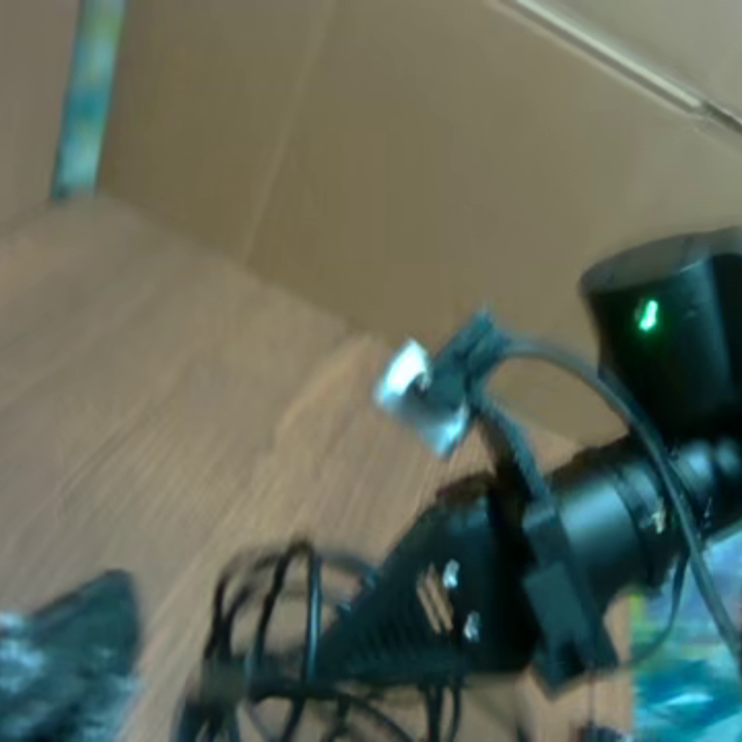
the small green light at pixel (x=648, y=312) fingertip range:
17.3cm
